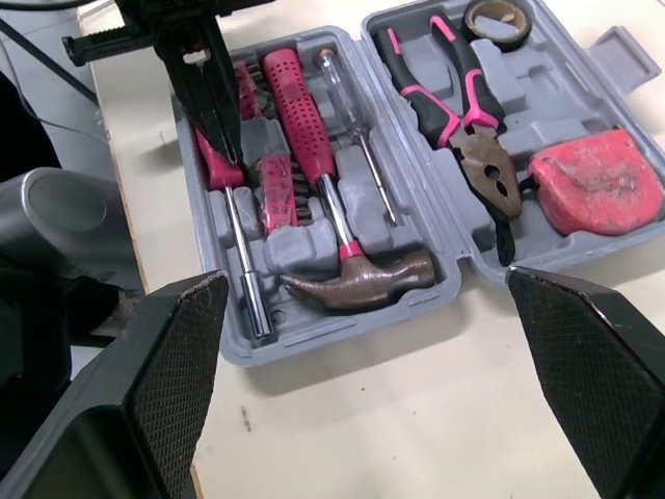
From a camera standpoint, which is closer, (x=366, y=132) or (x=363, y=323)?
(x=363, y=323)

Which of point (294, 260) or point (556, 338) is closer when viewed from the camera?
point (556, 338)

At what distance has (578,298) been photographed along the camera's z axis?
2.93 inches

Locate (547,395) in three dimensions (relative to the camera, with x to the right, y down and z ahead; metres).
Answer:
(0.047, 0.029, 0.088)

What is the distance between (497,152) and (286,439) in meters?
0.186

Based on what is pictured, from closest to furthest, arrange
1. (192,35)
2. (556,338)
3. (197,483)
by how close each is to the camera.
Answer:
(556,338)
(197,483)
(192,35)

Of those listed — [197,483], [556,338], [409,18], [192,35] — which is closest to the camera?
[556,338]

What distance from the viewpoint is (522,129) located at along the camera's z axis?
23.5cm

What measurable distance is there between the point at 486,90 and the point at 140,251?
226 millimetres

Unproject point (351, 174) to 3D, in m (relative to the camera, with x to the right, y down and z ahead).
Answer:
(0.011, -0.048, 0.230)

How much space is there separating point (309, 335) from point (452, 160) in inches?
4.92

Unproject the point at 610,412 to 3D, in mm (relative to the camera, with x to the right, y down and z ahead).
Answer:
(46, 25, 67)

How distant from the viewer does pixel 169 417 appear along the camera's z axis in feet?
0.222

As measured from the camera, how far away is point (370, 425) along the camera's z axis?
18.9cm

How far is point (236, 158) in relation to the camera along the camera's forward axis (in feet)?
0.764

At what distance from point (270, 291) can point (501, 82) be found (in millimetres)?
190

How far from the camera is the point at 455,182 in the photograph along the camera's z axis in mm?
222

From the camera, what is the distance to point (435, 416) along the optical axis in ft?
0.619

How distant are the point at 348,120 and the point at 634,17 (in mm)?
221

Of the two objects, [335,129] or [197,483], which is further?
[335,129]

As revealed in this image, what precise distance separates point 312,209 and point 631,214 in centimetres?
16.1

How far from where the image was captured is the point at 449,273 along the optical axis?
0.199 meters

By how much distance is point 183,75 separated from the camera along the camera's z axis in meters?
0.217
